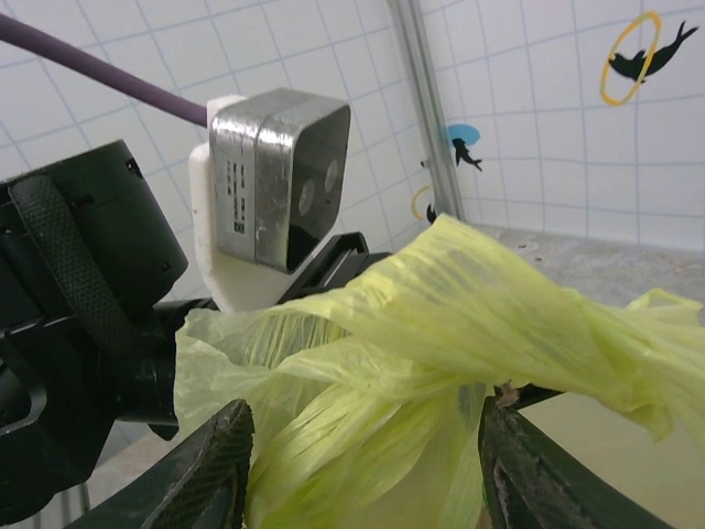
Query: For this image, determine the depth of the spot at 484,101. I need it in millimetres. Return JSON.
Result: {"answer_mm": 712}
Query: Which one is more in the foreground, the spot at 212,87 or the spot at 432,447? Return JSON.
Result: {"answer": "spot at 432,447"}
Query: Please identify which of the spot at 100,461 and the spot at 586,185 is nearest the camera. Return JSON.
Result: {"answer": "spot at 100,461"}
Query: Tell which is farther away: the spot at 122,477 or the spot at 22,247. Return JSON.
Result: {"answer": "spot at 122,477"}
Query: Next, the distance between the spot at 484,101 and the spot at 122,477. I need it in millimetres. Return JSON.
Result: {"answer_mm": 742}
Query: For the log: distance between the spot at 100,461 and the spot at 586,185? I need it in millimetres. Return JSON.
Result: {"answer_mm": 776}
